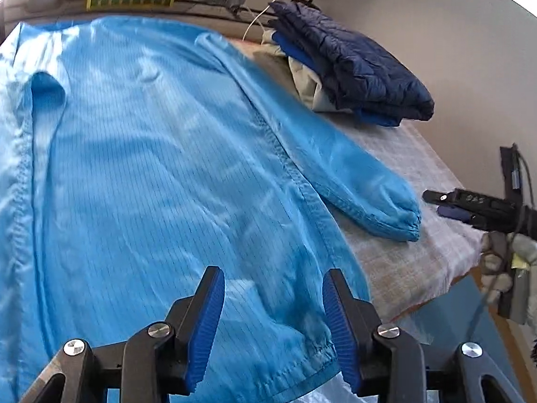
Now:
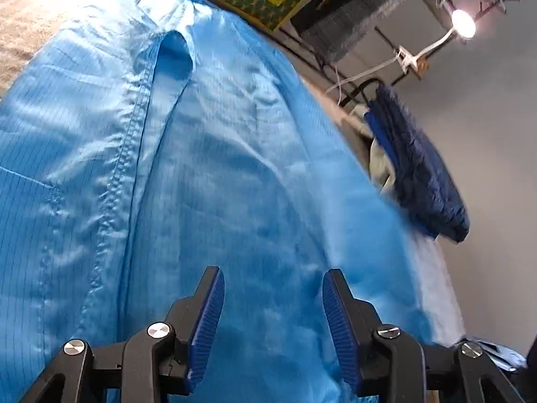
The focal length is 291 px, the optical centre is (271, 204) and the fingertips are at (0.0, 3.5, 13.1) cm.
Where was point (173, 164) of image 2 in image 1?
[62, 184]
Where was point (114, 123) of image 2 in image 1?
[11, 178]
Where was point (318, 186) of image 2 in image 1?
[215, 130]
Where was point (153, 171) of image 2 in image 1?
[47, 199]
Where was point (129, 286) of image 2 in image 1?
[48, 303]
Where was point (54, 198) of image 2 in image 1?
out of view
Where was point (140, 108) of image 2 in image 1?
[26, 154]
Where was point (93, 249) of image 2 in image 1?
[16, 286]
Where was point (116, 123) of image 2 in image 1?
[12, 178]
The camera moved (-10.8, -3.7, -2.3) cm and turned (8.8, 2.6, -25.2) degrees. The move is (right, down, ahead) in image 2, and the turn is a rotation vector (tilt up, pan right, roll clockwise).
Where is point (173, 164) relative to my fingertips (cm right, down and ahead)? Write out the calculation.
Same point in image 1: (62, 184)
Lens distortion: too large to triangulate
Depth by eye ≈ 25.8 cm
Right of the camera ≈ -9.1 cm
Down from the camera ≈ -3.8 cm
Offset = (right, down, depth) - fingertips = (-9.1, -3.8, 25.8) - (0.0, 3.5, 13.1) = (-9.1, -7.3, 12.7) cm
Between the fingers? no
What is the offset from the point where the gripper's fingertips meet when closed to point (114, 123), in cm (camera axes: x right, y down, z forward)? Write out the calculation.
Same point in image 1: (11, 178)
Lens distortion: too large to triangulate
Depth by eye ≈ 23.8 cm
Right of the camera ≈ -14.8 cm
Down from the camera ≈ -7.7 cm
Offset = (right, down, depth) - fingertips = (-14.8, -7.7, 23.8) - (0.0, 3.5, 13.1) = (-14.8, -11.2, 10.7) cm
Between the fingers? no
